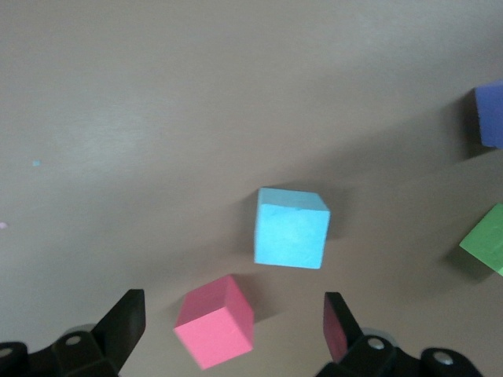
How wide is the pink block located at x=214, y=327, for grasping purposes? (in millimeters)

84

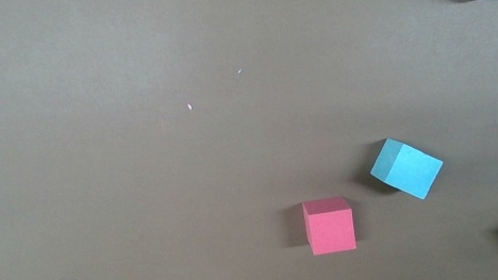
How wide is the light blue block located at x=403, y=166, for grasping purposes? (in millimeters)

79

